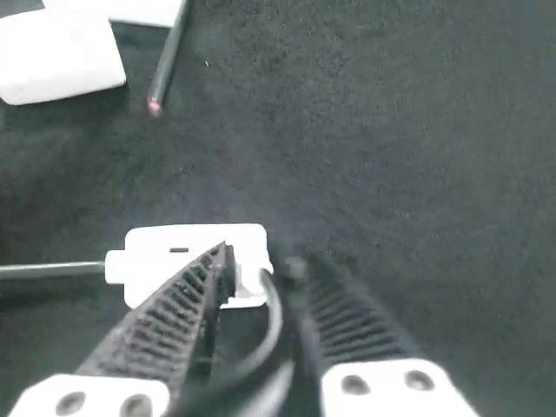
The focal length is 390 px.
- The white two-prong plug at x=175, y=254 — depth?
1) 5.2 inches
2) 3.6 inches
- 1
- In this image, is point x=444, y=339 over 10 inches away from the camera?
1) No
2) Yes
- 1
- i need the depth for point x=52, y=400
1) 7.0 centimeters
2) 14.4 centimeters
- 1
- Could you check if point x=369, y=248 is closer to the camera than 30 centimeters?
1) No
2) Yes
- 2
